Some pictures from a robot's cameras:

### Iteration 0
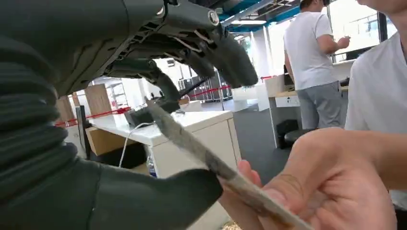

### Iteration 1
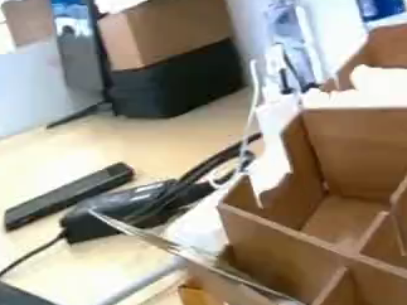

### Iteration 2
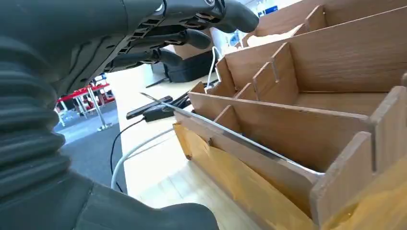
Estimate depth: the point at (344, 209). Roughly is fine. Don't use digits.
eighty-two millimetres
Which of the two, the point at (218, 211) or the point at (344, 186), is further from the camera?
the point at (218, 211)
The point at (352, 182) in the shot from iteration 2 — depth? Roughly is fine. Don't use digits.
eighty millimetres
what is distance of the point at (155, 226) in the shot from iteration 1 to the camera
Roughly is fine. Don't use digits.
four hundred seventy-nine millimetres
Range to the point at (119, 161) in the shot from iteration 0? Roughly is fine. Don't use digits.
eight hundred ninety-eight millimetres
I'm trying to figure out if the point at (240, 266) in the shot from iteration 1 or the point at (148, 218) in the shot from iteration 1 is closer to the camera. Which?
the point at (240, 266) in the shot from iteration 1
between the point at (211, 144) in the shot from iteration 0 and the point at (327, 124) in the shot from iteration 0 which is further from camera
the point at (327, 124) in the shot from iteration 0
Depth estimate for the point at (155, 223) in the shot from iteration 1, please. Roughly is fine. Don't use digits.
four hundred seventy-eight millimetres
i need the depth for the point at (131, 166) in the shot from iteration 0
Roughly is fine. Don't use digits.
nine hundred three millimetres
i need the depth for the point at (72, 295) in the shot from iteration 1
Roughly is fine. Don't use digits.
four hundred thirty-one millimetres
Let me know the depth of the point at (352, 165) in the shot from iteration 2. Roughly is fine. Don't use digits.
seventy-six millimetres
